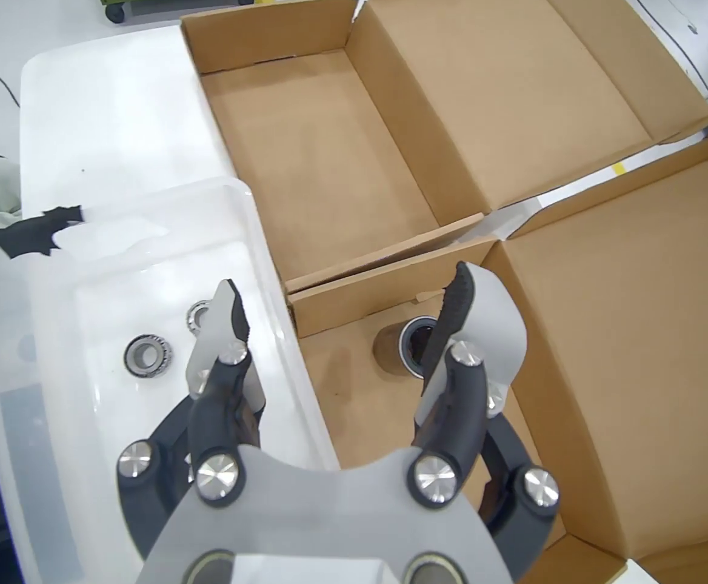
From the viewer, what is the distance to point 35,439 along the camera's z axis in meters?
0.23

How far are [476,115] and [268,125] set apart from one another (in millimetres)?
232

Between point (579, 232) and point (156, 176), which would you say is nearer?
point (579, 232)

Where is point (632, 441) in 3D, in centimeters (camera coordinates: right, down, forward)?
(23.0, 12.4, 23.3)

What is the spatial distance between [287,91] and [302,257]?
21.8 cm

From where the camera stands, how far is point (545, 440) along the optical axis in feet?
0.95

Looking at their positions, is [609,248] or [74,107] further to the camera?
[74,107]

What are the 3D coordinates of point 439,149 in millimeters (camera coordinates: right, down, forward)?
(90, -152, 302)

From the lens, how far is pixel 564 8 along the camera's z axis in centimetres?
29.7

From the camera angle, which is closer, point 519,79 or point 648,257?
point 648,257

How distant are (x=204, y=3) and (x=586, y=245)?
5.309 ft

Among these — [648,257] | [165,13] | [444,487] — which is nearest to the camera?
[444,487]

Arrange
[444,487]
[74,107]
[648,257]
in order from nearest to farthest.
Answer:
[444,487]
[648,257]
[74,107]

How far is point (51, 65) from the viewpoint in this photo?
29.1cm

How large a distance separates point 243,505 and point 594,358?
0.29 metres

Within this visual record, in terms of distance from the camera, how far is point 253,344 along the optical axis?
0.909 feet

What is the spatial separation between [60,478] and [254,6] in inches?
19.59

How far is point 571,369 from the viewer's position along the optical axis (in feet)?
0.82

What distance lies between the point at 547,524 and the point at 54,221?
0.957 feet

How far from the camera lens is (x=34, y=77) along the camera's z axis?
0.933 feet

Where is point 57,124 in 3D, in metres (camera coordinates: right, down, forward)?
(-0.337, -0.190, 0.281)

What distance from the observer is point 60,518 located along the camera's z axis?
21.8 centimetres

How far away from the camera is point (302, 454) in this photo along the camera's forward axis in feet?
0.88
